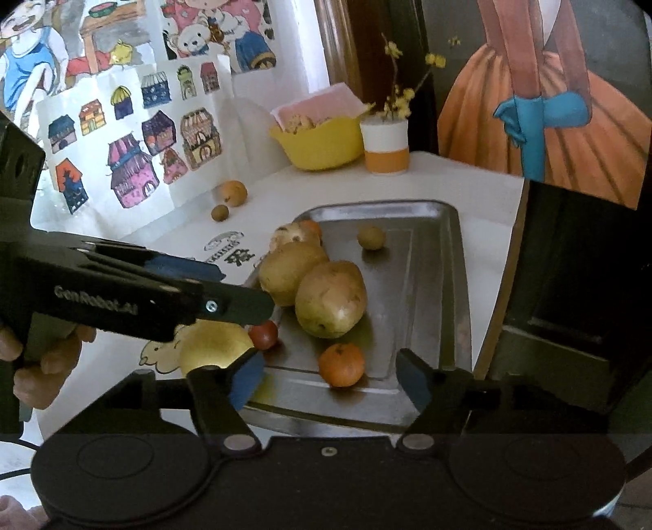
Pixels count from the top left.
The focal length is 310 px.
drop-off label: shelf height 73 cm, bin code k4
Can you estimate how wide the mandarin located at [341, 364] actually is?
The mandarin located at [341, 364] is approximately 0.030 metres in width.
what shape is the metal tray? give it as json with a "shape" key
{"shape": "rounded rectangle"}
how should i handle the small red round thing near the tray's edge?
grip it gently and lift it slowly so it doesn't get squashed or roll away.
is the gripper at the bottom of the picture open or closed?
it's open, with its two fingers spread apart.
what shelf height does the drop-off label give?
73 cm
